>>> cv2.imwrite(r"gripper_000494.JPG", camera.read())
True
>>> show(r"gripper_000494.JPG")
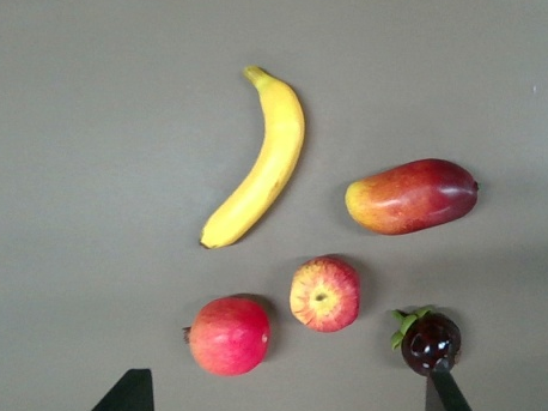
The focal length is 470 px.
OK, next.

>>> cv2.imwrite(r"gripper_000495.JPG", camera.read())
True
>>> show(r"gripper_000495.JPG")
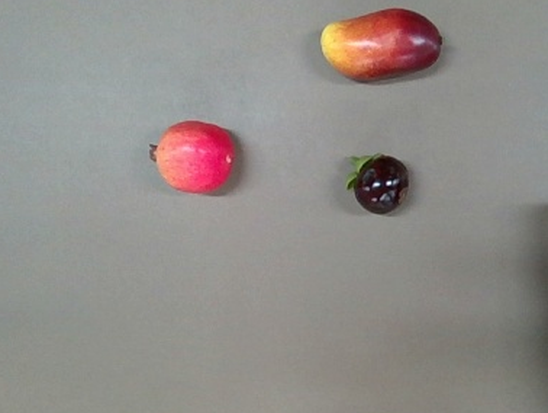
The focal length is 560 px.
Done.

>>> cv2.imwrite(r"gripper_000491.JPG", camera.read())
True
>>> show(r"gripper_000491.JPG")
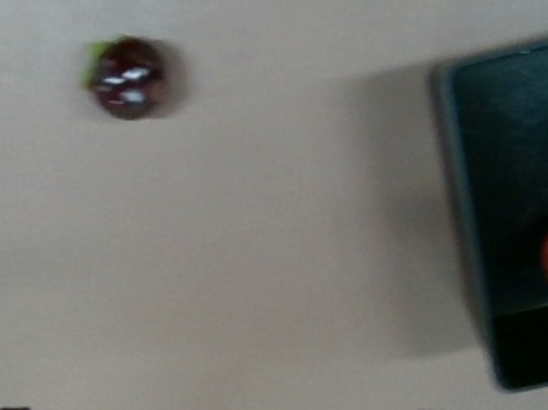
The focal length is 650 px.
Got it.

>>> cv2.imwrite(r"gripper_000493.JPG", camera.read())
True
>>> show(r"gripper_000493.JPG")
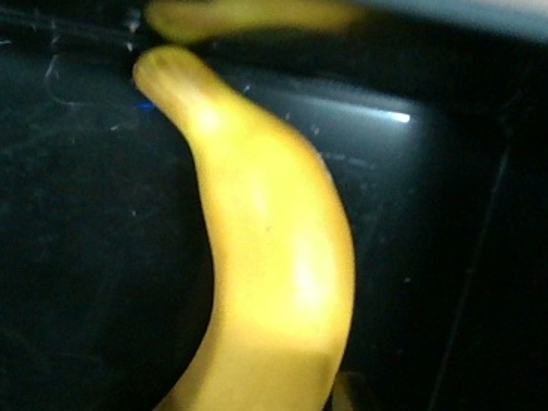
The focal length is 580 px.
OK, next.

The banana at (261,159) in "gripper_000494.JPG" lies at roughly 0.459 m from the camera.
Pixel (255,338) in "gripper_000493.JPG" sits 0.147 m from the camera.
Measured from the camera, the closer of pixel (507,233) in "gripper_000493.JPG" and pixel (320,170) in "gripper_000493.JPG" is pixel (320,170) in "gripper_000493.JPG".
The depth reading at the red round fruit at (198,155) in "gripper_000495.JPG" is 0.584 m.
